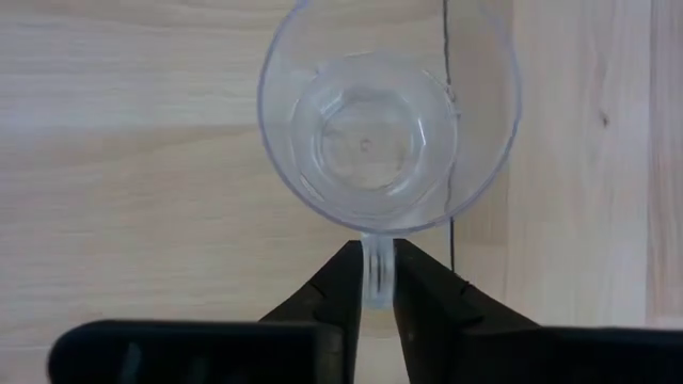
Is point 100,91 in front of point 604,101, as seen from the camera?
yes

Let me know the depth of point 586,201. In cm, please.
22.4 cm

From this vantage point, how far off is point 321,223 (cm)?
17.4 cm

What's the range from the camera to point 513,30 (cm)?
22.6 cm

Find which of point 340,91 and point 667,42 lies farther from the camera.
point 667,42

